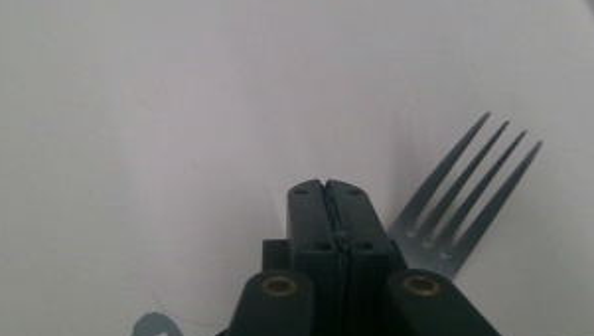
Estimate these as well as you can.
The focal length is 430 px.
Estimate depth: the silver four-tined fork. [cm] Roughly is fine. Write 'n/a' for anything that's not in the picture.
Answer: 13 centimetres.
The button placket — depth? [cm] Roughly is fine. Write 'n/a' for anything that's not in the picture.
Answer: n/a
